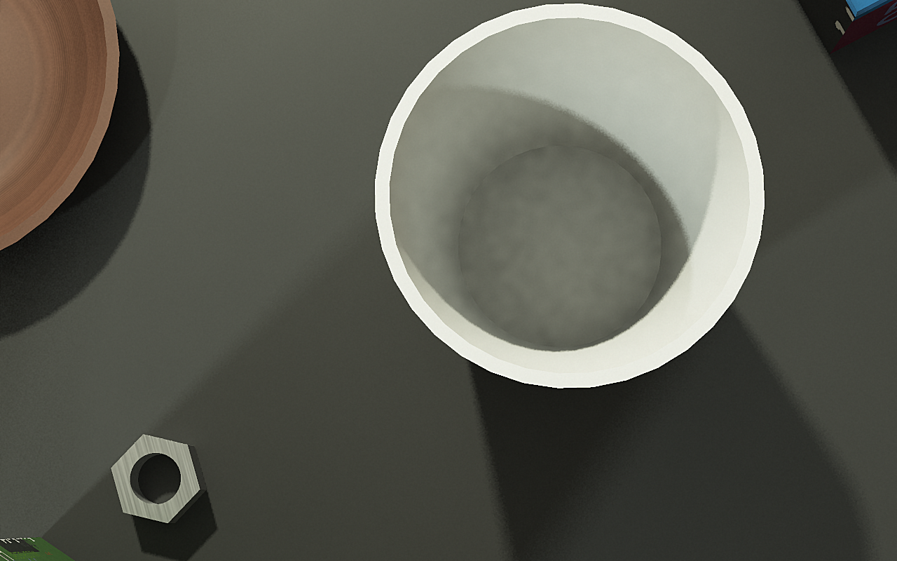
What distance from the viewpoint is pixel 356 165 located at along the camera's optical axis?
1.567 feet

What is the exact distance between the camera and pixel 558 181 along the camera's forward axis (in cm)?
47.1

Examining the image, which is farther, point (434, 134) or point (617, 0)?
point (617, 0)

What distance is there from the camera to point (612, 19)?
1.300 feet

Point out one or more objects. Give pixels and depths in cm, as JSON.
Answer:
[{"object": "nut", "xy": [130, 475], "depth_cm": 46.1}]

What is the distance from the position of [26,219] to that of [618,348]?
147mm

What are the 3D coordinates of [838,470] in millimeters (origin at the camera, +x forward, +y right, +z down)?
(465, 95, 46)

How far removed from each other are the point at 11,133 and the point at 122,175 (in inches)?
1.15

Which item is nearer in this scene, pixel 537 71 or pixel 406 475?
pixel 537 71

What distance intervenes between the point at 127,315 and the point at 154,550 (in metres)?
0.058

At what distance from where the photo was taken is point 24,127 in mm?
477

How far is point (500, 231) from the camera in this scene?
0.470 metres

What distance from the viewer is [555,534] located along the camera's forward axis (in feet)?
1.526

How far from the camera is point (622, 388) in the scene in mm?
469

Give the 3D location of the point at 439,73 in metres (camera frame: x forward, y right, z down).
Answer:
(0.397, -0.002, -0.043)

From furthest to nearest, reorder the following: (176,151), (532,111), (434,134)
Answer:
(176,151), (532,111), (434,134)

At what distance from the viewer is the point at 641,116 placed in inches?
17.17

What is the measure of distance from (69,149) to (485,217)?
10.3 cm
